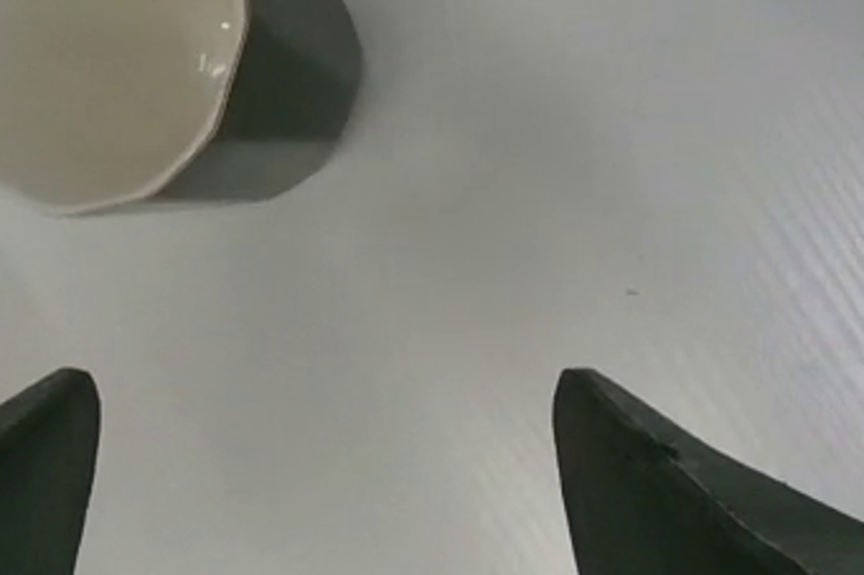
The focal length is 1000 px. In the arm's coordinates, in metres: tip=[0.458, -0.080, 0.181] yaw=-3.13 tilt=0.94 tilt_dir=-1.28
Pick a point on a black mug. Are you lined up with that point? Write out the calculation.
Black mug: pixel (135, 47)
Spot straight below the gripper: (518, 328)
Error right in the image: about -0.079 m
Error up in the image: about 0.072 m
Image right, in the arm's axes = (cos(yaw), sin(yaw)) = (cos(-3.13), sin(-3.13)) = (-1.000, -0.012)
Image up, in the arm's axes = (-sin(yaw), cos(yaw)) = (0.012, -1.000)
Move = error right * image right + error up * image up = -0.079 * (-1.000, -0.012) + 0.072 * (0.012, -1.000) = (0.080, -0.071) m
Target = tip + move = (0.458, -0.080) + (0.080, -0.071) = (0.538, -0.151) m
Distance to move = sqrt(0.080^2 + (-0.071)^2) = 0.107 m
Lined up (within 0.02 m)? 0.107 >= 0.02, so no
